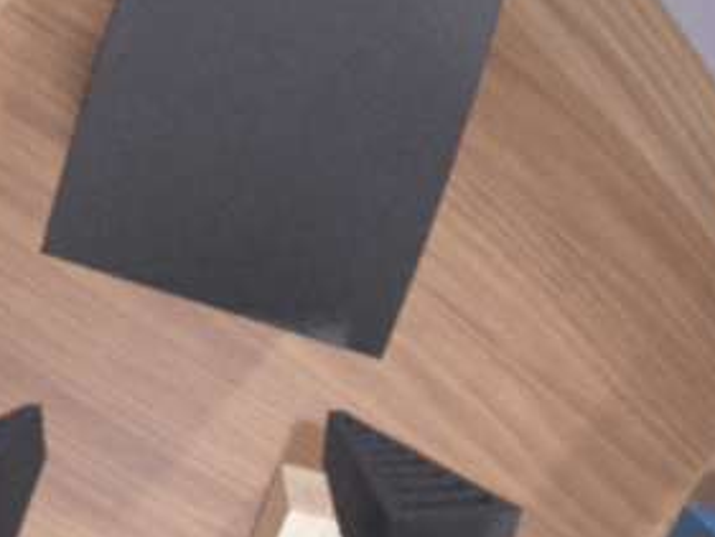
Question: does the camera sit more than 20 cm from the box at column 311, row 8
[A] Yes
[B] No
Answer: B

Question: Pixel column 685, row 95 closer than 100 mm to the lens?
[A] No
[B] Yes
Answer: A

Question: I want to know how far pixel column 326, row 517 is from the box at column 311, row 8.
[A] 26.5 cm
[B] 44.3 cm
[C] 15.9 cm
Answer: C

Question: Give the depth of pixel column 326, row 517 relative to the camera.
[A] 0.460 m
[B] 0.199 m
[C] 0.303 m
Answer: B

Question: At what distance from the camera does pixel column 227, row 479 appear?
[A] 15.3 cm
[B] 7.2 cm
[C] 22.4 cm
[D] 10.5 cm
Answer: C

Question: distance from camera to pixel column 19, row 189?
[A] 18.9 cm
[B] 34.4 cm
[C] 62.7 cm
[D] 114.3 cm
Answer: A

